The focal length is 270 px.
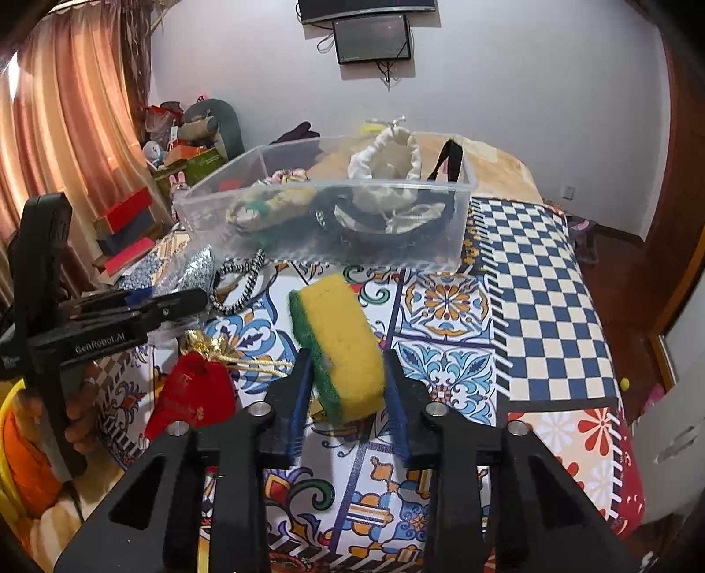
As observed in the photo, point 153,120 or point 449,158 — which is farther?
point 153,120

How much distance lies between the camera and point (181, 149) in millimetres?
1231

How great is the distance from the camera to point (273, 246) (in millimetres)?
226

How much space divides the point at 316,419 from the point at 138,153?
2043mm

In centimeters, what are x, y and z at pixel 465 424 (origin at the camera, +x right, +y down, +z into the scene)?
(3.6, 3.9, 6.8)

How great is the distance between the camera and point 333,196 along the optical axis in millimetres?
173

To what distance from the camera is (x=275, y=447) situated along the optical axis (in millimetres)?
65

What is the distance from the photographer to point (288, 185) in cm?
17.6

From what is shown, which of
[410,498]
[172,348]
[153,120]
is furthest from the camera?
[153,120]

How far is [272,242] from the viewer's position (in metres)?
0.22

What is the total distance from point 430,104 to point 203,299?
1546 millimetres

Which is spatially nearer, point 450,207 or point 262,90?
point 450,207

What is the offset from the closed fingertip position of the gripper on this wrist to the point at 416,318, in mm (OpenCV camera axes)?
(44, -20, 43)

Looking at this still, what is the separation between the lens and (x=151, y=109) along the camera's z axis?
4.119 feet

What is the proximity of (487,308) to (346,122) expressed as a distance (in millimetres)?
1580

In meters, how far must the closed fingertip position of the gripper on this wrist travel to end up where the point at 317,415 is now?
0.03

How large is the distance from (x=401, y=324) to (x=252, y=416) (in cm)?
11.7

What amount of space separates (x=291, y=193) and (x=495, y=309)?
16.2 cm

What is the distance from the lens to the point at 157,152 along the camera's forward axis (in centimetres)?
138.8

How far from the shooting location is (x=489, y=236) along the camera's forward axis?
225 millimetres

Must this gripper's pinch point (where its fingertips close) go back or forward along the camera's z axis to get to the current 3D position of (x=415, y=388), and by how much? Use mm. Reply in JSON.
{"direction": "back", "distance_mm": 39}

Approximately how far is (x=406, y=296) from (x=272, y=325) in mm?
95

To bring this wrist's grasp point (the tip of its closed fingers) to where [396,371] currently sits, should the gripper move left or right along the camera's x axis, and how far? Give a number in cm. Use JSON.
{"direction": "right", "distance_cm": 1.8}

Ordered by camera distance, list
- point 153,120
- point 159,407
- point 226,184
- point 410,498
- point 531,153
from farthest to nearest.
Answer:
1. point 153,120
2. point 531,153
3. point 226,184
4. point 159,407
5. point 410,498

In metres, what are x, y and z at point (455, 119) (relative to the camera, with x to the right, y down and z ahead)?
(0.608, -0.956, 1.200)

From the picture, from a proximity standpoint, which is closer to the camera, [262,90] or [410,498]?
[410,498]

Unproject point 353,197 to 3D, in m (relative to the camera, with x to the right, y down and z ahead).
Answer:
(0.005, -0.061, 0.170)
